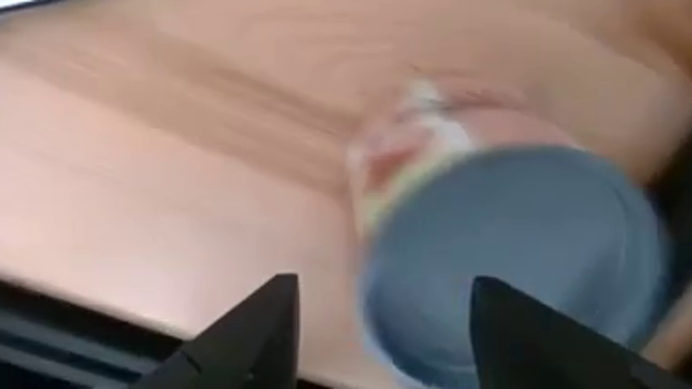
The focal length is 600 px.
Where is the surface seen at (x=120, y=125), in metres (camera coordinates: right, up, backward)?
(-0.065, 0.020, -0.168)

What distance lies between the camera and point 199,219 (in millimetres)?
182

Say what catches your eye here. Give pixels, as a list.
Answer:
- seventh can (509, 257)

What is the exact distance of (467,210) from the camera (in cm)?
13.6

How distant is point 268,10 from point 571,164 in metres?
0.08

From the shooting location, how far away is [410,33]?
158 millimetres

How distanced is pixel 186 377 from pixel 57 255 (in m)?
0.15

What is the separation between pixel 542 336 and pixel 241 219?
121 millimetres

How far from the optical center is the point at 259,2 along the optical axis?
0.15m

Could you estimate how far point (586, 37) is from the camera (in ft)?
0.52

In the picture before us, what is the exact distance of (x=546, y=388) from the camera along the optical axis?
0.07 meters

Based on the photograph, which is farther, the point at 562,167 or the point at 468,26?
the point at 468,26

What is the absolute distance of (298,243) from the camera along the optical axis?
7.31 inches

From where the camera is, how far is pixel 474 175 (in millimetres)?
131

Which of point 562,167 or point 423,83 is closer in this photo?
point 562,167

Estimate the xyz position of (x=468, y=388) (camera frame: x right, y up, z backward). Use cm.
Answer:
(2.9, -4.6, -14.1)

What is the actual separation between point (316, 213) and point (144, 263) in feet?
0.19

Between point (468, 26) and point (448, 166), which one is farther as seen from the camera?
point (468, 26)
